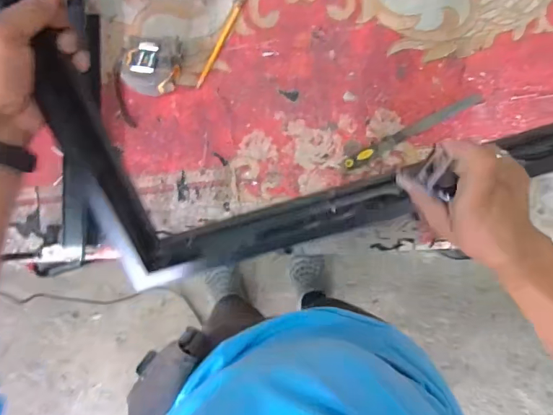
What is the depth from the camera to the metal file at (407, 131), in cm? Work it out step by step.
Edges: (344, 166), (481, 96)
Real size across the view ≈ 22.8 cm
Size in pixels = √((481 - 344)² + (166 - 96)²) = 154 px
Focal length ≈ 430 px
Distance from the camera = focal length × real size / size in pixels = 430 × 22.8 / 154 = 63.7 cm
